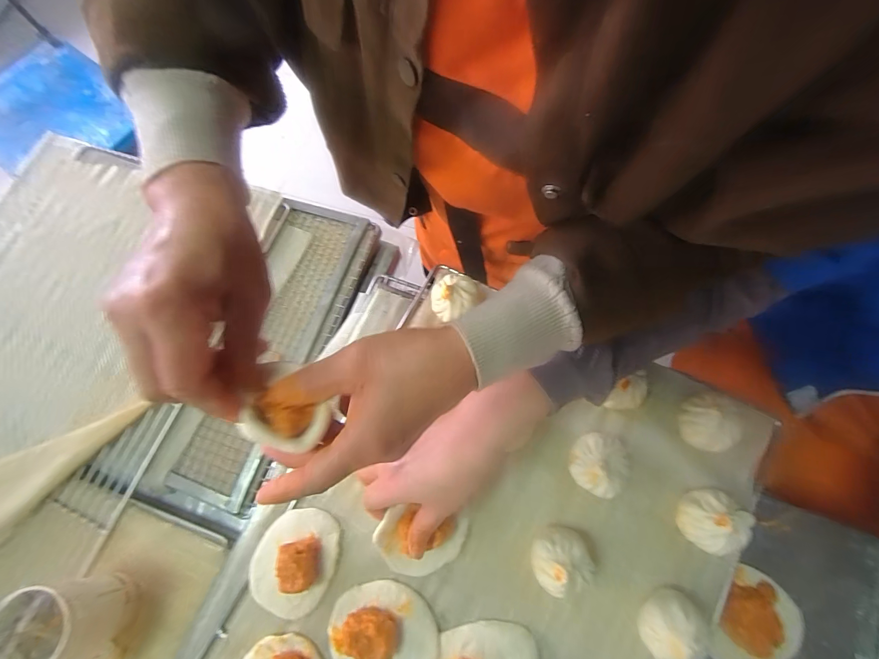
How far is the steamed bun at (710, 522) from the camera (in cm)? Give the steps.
Edge pixels: (681, 497), (745, 547)
Real size ≈ 7.1 cm
Size in pixels = √((745 - 681)² + (547 - 497)²) = 81 px
Focal length ≈ 380 px
Depth = focal length · real size / size in pixels = 380 · 7.1 / 81 = 33.3 cm
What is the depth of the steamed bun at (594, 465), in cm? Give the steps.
Edge pixels: (598, 431), (598, 497)
Real size ≈ 6.2 cm
Size in pixels = 497 - 431 = 66 px
Depth = focal length · real size / size in pixels = 380 · 6.2 / 66 = 35.7 cm
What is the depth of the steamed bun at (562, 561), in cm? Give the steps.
Edge pixels: (560, 525), (560, 598)
Real size ≈ 6.5 cm
Size in pixels = 598 - 525 = 73 px
Depth = focal length · real size / size in pixels = 380 · 6.5 / 73 = 33.8 cm
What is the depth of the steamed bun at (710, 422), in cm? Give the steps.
Edge pixels: (677, 424), (743, 424)
Real size ≈ 6.2 cm
Size in pixels = 743 - 677 = 66 px
Depth = focal length · real size / size in pixels = 380 · 6.2 / 66 = 35.7 cm
